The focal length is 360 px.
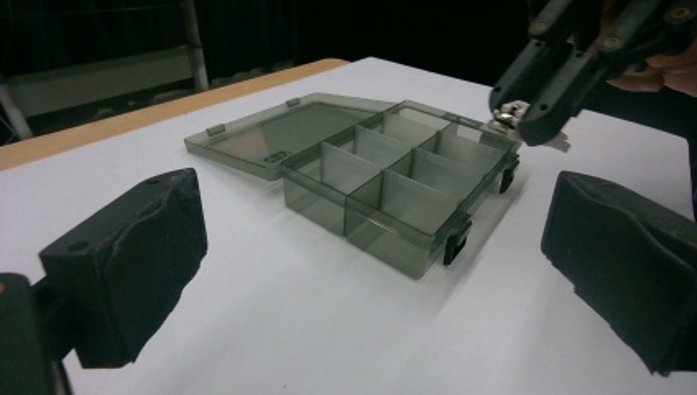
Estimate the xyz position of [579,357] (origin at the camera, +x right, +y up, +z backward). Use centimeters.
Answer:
(13.0, -9.0, -19.9)

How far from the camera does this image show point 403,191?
0.890 ft

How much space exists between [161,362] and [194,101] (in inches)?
16.58

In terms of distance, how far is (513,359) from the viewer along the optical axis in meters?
0.195

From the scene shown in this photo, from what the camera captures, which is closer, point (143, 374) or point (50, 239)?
point (143, 374)

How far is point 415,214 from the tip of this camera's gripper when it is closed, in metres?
0.168

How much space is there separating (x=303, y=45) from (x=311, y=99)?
3.954 ft

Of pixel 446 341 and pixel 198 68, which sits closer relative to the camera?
pixel 446 341

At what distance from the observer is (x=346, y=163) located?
0.975 ft

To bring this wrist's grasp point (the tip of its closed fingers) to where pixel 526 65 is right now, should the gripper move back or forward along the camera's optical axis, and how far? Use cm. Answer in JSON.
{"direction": "forward", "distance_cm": 5.4}

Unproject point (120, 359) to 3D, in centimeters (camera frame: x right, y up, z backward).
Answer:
(-4.1, -2.9, -6.3)

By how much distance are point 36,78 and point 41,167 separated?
56.25 inches

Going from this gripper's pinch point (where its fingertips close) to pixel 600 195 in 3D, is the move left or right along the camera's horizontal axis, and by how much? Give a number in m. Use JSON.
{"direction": "right", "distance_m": 0.040}

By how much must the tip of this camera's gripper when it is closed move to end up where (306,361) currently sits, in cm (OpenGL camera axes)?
(-3.2, -8.4, -7.7)

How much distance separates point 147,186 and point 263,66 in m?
2.513

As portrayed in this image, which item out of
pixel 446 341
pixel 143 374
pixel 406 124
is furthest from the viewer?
pixel 406 124

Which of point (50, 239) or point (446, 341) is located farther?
point (50, 239)

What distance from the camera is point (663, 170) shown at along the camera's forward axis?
0.398 metres

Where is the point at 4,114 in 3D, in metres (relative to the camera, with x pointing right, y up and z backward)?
(-1.201, 0.291, -1.238)

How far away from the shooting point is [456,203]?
0.247 m

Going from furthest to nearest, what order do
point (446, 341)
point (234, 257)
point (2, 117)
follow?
1. point (2, 117)
2. point (234, 257)
3. point (446, 341)

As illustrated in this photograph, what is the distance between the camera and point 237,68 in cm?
224.6

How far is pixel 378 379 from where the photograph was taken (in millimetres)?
182

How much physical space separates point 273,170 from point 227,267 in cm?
9.5

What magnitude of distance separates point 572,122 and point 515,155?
0.259 metres

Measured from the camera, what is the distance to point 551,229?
0.266 ft

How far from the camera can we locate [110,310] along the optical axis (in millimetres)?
60
